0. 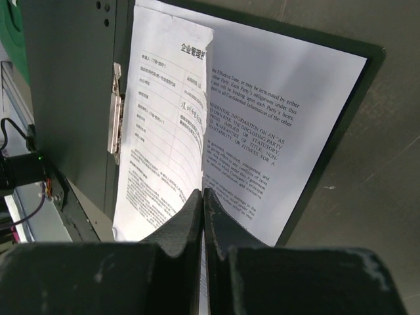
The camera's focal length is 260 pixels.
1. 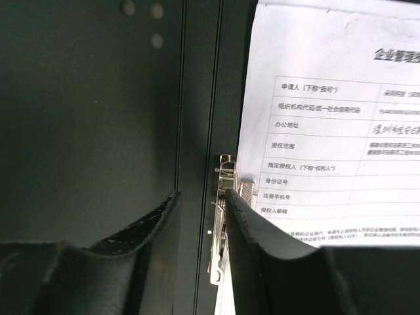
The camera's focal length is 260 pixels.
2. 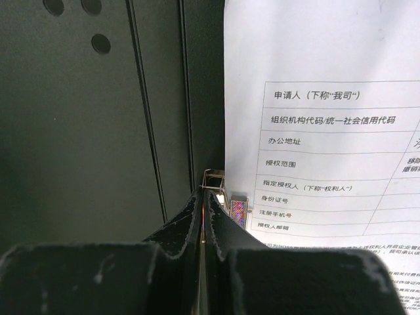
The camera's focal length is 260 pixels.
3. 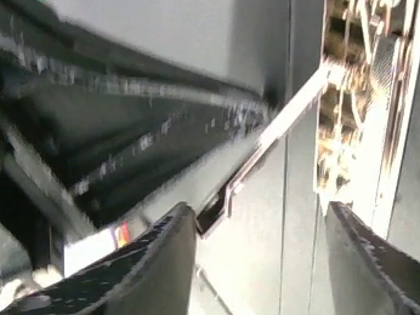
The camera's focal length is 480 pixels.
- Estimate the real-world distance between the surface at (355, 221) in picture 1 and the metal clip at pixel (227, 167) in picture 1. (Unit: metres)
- Roughly 0.115 metres.
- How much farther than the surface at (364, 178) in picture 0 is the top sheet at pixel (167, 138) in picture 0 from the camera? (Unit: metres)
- It's 0.108 metres deeper.
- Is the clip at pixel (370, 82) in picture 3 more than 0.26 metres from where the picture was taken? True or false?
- False
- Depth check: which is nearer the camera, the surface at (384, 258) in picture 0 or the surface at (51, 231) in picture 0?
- the surface at (384, 258) in picture 0
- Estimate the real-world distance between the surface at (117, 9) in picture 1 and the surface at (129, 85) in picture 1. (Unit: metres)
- Roughly 0.040 metres in a straight line.
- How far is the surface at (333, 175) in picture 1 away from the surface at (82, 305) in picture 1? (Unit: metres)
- Around 0.182 metres.
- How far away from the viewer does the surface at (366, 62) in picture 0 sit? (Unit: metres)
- Roughly 0.136 metres.
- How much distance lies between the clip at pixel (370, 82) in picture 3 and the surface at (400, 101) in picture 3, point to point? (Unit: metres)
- Around 0.011 metres.
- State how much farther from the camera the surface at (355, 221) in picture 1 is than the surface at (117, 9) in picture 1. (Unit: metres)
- Depth difference is 0.063 metres.
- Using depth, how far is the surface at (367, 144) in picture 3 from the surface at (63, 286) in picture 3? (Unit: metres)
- My estimate is 0.098 metres.
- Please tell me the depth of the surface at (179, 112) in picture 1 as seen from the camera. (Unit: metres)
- Around 0.159 metres.
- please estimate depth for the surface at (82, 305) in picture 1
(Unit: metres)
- It's 0.038 metres away.
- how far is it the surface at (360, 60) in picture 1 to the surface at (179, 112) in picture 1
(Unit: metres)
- ~0.117 metres
